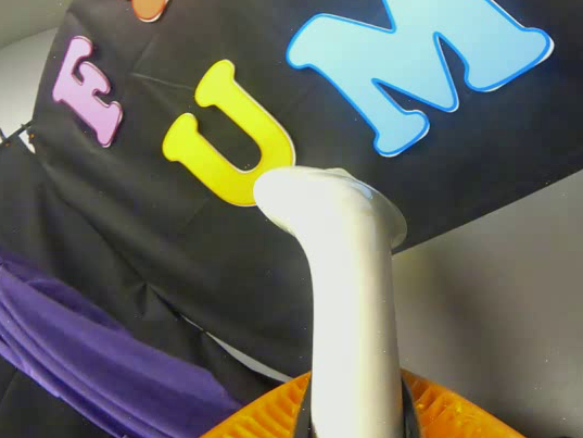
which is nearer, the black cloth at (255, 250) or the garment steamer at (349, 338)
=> garment steamer
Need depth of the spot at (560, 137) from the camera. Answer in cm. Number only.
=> 39.7
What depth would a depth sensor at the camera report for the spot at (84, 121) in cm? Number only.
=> 91.5
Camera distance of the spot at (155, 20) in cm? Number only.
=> 64.7
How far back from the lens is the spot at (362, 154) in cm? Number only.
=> 60.4
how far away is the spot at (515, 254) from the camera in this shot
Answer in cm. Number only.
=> 19.7
